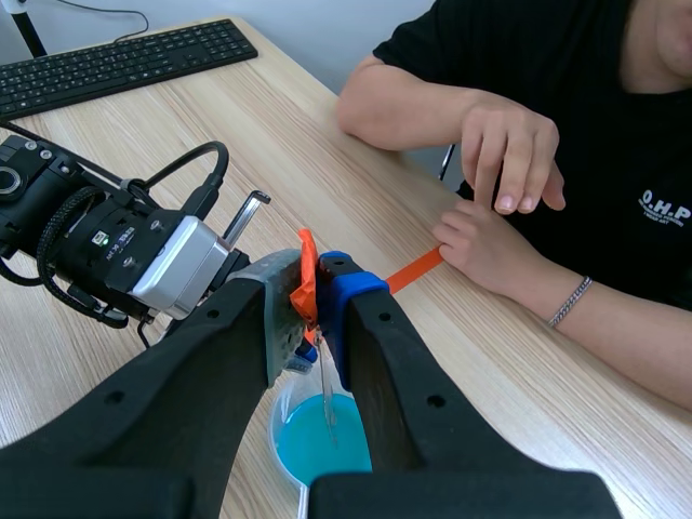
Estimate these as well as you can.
How far back from the lens is the spot at pixel (164, 279) in cm?
18.7 cm.
Give me the depth of the spot at pixel (654, 478). In cm, please.
37.6 cm.
Identify whichever of the spot at pixel (287, 467) and the spot at pixel (201, 277) lies farther from the camera.
The spot at pixel (287, 467).
the depth at the spot at pixel (84, 183) in cm?
26.1 cm.
What's the camera's distance to the spot at pixel (98, 27) in cm?
85.2 cm.
Please tell me the depth of the spot at pixel (338, 409) as seen from the camera. In cm, please.
36.7 cm.
How far is it from the spot at pixel (338, 409) over to the spot at pixel (98, 27) in cm?
92.4 cm.
